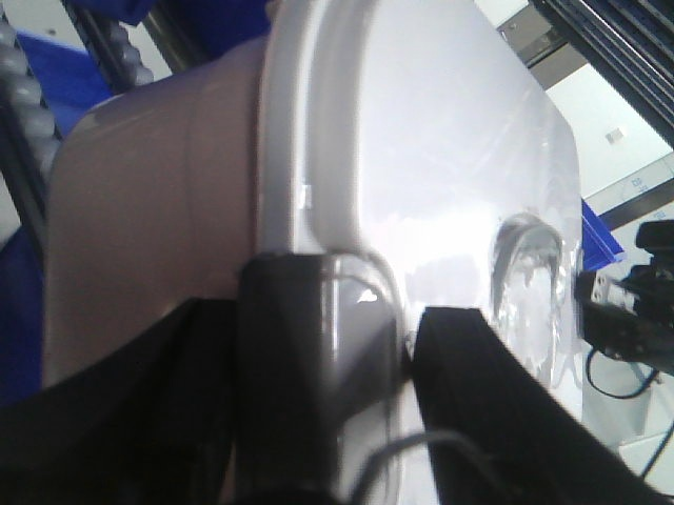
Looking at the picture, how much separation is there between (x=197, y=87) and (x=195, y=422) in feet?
0.249

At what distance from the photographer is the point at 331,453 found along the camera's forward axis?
0.095 metres

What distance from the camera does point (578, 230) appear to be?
245 millimetres

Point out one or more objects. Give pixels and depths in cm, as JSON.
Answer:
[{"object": "bin", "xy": [421, 157], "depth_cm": 12.9}, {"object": "grey end clasp", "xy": [310, 347], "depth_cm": 9.4}]

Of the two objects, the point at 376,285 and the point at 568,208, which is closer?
the point at 376,285

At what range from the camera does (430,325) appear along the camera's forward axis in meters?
0.100

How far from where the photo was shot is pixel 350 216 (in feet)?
0.349

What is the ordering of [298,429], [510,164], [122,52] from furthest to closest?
[122,52]
[510,164]
[298,429]

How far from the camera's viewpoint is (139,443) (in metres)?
0.068

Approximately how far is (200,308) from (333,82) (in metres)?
0.054

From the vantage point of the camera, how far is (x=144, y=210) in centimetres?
12.6

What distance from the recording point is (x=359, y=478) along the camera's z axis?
0.104 meters

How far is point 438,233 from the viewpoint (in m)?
0.135

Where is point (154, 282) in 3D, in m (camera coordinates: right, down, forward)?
(-0.042, 0.012, 0.125)

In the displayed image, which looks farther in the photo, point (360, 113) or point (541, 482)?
point (360, 113)

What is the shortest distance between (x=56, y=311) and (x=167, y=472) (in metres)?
0.095

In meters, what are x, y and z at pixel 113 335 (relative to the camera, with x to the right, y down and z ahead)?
(-0.055, 0.027, 0.135)

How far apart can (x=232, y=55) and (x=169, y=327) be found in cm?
6.3
